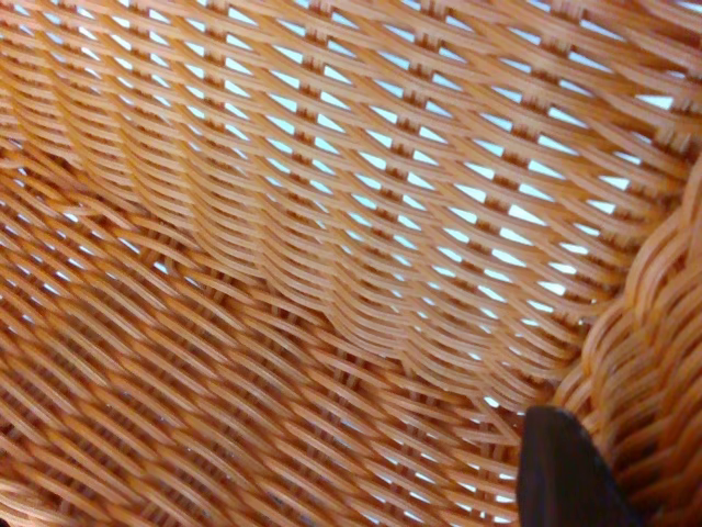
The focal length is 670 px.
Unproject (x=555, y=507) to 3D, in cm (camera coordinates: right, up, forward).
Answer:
(2.8, -3.2, 9.0)

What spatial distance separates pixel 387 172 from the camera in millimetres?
192

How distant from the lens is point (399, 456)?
208 mm

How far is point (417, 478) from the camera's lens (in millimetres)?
205

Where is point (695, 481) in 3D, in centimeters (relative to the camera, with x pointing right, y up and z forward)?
(5.6, -3.4, 10.8)

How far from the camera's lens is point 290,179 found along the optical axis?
210 millimetres

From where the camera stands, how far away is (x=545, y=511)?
0.302 ft

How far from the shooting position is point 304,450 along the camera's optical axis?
208 millimetres

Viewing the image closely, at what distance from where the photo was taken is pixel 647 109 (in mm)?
153

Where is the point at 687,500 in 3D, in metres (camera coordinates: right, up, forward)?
(0.056, -0.038, 0.110)

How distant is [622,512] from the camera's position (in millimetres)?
89

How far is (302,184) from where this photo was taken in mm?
209
